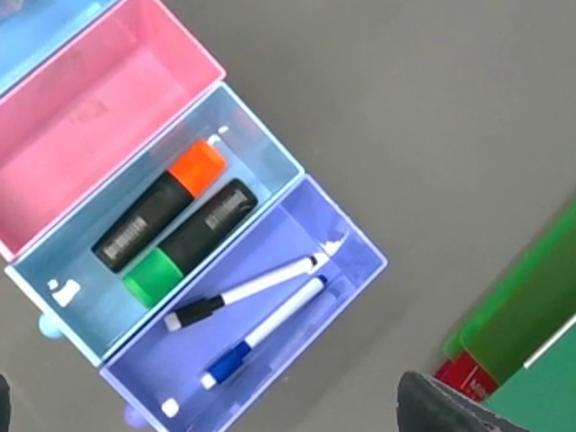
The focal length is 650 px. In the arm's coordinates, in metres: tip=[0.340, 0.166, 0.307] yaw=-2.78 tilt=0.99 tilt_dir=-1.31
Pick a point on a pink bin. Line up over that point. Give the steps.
Pink bin: at (91, 106)
Where the gripper would land: (137, 374)
Gap right in the picture ≈ -0.035 m
Gap up in the picture ≈ 0.179 m
Picture right, in the arm's axes = (cos(yaw), sin(yaw)) = (cos(-2.78), sin(-2.78)) = (-0.935, -0.354)
Picture up, in the arm's axes = (-sin(yaw), cos(yaw)) = (0.354, -0.935)
Move = gap right * picture right + gap up * picture up = -0.035 * (-0.935, -0.354) + 0.179 * (0.354, -0.935) = (0.096, -0.155) m
New position = tip + move = (0.340, 0.166) + (0.096, -0.155) = (0.436, 0.011) m
Length of the move = sqrt(0.096^2 + (-0.155)^2) = 0.182 m
Lined up before the move (within 0.02 m)? 0.182 >= 0.02, so no
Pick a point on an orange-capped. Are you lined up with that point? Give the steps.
Orange-capped: at (202, 164)
Where the gripper would land: (137, 374)
Gap right in the picture ≈ 0.039 m
Gap up in the picture ≈ 0.138 m
Picture right, in the arm's axes = (cos(yaw), sin(yaw)) = (cos(-2.78), sin(-2.78)) = (-0.935, -0.354)
Picture up, in the arm's axes = (-sin(yaw), cos(yaw)) = (0.354, -0.935)
Move = gap right * picture right + gap up * picture up = 0.039 * (-0.935, -0.354) + 0.138 * (0.354, -0.935) = (0.012, -0.143) m
New position = tip + move = (0.340, 0.166) + (0.012, -0.143) = (0.352, 0.023) m
Length of the move = sqrt(0.012^2 + (-0.143)^2) = 0.144 m
Lined up (within 0.02 m)? 0.144 >= 0.02, so no
